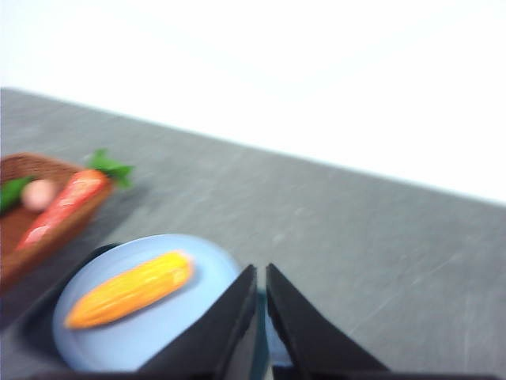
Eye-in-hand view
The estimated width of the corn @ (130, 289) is 4.4 centimetres.
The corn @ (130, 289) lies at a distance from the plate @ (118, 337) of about 5.2 centimetres.
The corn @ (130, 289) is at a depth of 39.2 centimetres.
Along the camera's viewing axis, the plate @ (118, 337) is 38.6 centimetres out.
